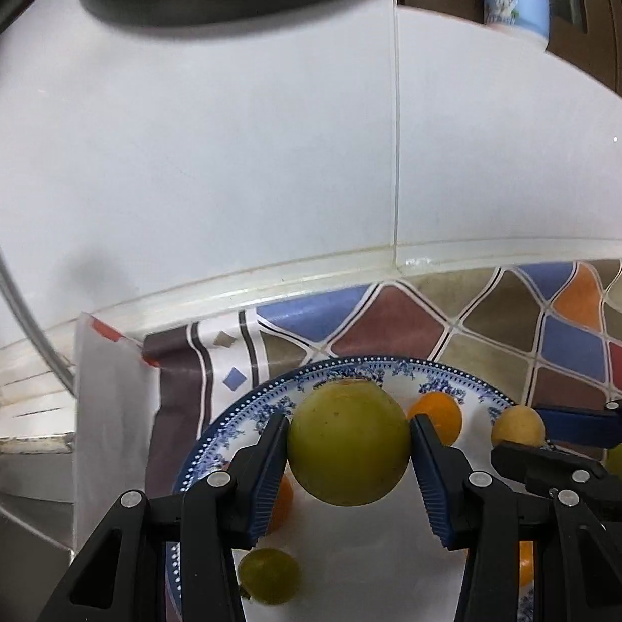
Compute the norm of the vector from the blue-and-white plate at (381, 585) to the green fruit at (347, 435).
8.9 cm
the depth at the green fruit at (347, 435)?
9.4 cm
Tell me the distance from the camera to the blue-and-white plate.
11.2 cm
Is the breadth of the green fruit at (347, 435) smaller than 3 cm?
no
